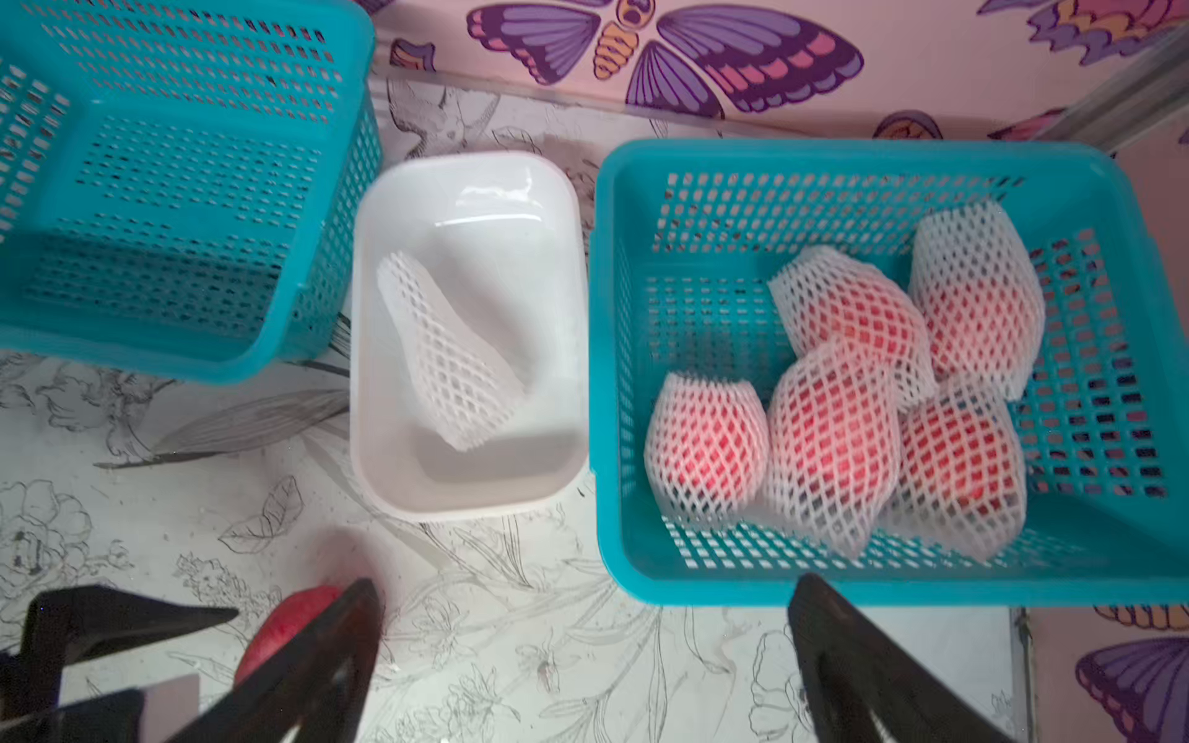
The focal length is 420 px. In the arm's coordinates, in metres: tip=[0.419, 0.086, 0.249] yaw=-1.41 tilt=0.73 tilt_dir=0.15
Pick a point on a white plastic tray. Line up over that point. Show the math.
White plastic tray: pixel (480, 215)
Going straight down, the gripper lands at: (582, 521)
Offset right in the picture ≈ -0.092 m
Offset up in the picture ≈ 0.235 m
Picture right, in the arm's axes = (cos(yaw), sin(yaw)) = (cos(-1.41), sin(-1.41)) = (0.160, -0.987)
Picture up, in the arm's axes = (-sin(yaw), cos(yaw)) = (0.987, 0.160)
Move = offset right · picture right + offset up · picture up = -0.092 · (0.160, -0.987) + 0.235 · (0.987, 0.160) = (0.217, 0.128) m
Goal = tip + move = (0.419, 0.086) + (0.217, 0.128) = (0.636, 0.214) m
Distance to move = √(0.217² + 0.128²) = 0.252 m
Lined up before the move (within 0.02 m)? 0.252 ≥ 0.02, so no
